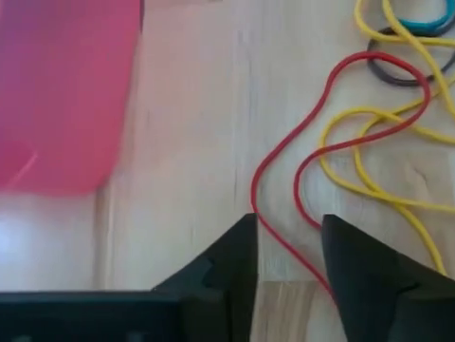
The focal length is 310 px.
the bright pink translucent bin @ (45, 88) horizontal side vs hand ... left
